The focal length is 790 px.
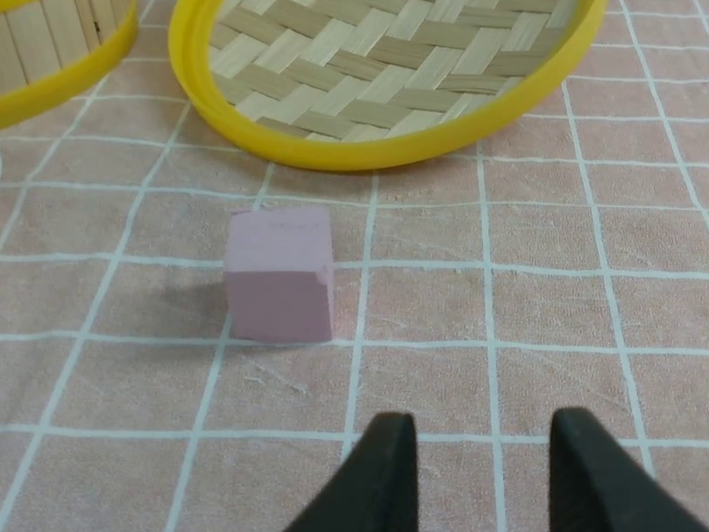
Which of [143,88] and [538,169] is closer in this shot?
[538,169]

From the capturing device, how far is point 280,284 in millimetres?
271

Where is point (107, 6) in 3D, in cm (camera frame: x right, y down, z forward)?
(-12.5, -13.3, 42.8)

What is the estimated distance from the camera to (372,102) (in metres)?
0.389

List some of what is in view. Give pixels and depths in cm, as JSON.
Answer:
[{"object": "small pink cube", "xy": [282, 274], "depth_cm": 26.8}]

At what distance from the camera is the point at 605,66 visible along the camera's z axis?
43.6 centimetres

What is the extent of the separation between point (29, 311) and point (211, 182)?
0.094 m

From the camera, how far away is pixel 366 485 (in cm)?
9.2

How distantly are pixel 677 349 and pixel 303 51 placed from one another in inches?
9.94

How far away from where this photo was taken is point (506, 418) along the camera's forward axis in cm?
26.1

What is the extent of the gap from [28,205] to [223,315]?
4.41 inches

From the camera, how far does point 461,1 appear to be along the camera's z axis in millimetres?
417

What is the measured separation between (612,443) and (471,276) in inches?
8.39

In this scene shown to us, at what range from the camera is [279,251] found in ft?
0.902

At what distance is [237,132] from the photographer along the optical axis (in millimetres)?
376

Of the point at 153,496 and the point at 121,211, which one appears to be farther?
the point at 121,211

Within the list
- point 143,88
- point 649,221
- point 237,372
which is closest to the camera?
point 237,372

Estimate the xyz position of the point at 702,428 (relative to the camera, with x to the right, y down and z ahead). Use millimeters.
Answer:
(115, 54, 253)
